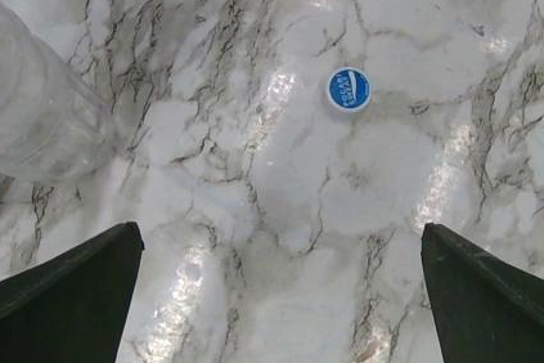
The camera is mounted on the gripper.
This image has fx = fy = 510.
Would the blue cap seen at (x=346, y=89) make it through a 2 in-wide passage?
Yes.

Estimate the camera's range to the blue cap seen at (x=346, y=89). Answer in inches.
12.0 in.

